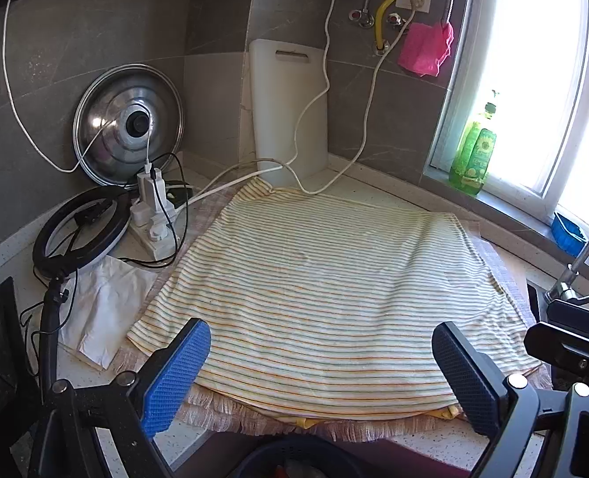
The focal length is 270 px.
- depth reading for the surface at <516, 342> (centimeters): 30.0
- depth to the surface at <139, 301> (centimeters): 34.7
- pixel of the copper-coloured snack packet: Copper-coloured snack packet not found.
